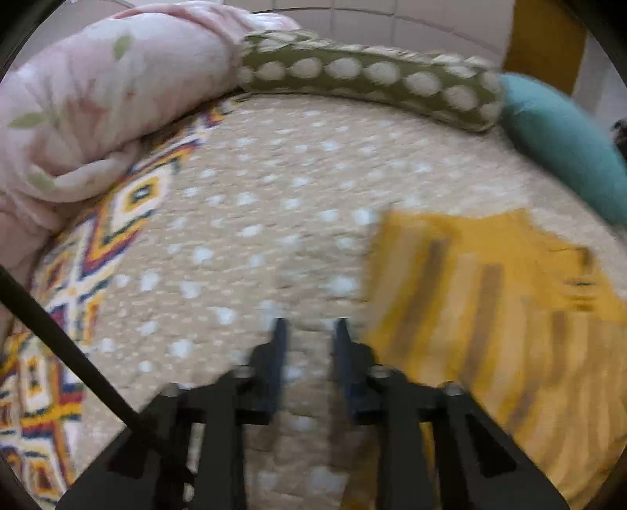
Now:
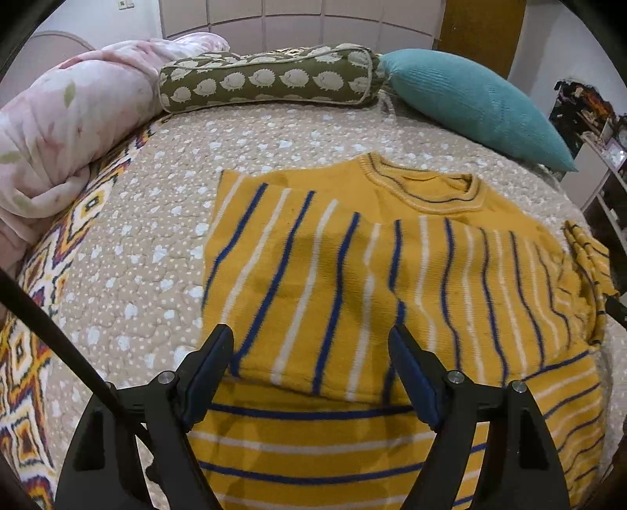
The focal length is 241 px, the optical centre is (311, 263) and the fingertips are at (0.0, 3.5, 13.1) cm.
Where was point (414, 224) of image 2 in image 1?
[575, 321]
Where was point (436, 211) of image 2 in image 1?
[570, 295]
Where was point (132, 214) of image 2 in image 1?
[211, 230]
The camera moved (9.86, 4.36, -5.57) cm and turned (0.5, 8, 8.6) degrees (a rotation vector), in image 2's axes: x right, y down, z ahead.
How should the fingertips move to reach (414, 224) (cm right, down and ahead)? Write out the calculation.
Same point in image 1: (575, 321)
Lens distortion: too large to triangulate
Estimated depth ≈ 16.6 cm
Right of the camera ≈ 7.6 cm
Down from the camera ≈ -2.9 cm
Offset = (right, down, depth) − fingertips = (7.6, -2.9, 16.6) − (0.0, 3.5, 13.1) = (7.6, -6.4, 3.5) cm
Between the fingers? no
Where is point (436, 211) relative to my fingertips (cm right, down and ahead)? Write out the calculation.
Same point in image 1: (570, 295)
Lens distortion: too large to triangulate
Estimated depth ≈ 19.8 cm
Right of the camera ≈ 11.5 cm
Down from the camera ≈ -4.8 cm
Offset = (right, down, depth) − fingertips = (11.5, -4.8, 19.8) − (0.0, 3.5, 13.1) = (11.5, -8.3, 6.7) cm
Between the fingers? no
